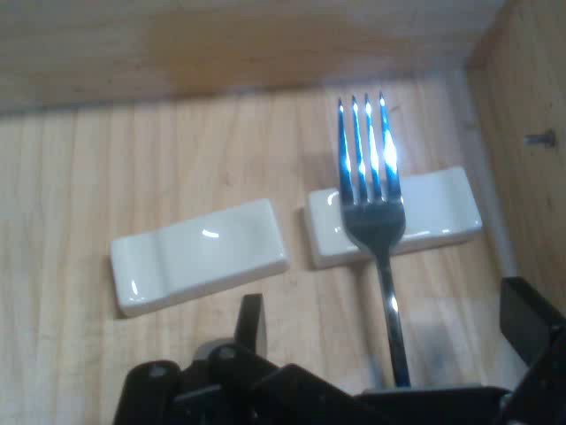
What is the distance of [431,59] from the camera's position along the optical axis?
279 millimetres

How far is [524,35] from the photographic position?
0.238m

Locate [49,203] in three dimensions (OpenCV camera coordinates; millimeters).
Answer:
(-114, -4, 264)

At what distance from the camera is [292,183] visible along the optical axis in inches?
10.52

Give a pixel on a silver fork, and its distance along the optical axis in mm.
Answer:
(375, 219), 237 mm

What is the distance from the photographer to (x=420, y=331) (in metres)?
0.238

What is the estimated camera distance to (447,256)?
0.825 ft

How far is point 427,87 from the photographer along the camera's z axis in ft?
0.943

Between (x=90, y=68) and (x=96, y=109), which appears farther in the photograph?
(x=96, y=109)

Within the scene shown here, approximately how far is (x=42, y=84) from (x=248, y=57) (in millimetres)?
101

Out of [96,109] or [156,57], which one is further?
[96,109]

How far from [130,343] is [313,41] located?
0.163m

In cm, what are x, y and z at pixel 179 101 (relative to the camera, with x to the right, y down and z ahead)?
(-5.5, -5.9, 28.6)

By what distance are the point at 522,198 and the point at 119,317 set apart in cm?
19.1

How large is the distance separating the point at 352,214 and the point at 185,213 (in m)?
0.082

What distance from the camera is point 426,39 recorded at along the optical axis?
26.3cm

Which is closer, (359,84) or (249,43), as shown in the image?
(249,43)

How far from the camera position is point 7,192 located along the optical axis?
0.267 meters
